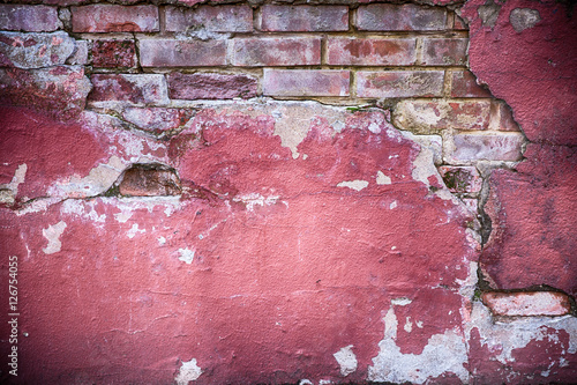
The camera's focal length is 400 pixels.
| the red brick located at 276,51 measured length | 211 mm. |
| the brick fragment located at 442,116 overall length | 235 mm. |
| camera range to the red brick located at 276,51 | 965 mm. |
